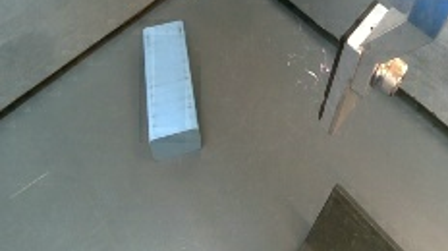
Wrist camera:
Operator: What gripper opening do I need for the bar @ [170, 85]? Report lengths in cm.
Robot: 4.0
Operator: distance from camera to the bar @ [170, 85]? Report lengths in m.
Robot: 0.265
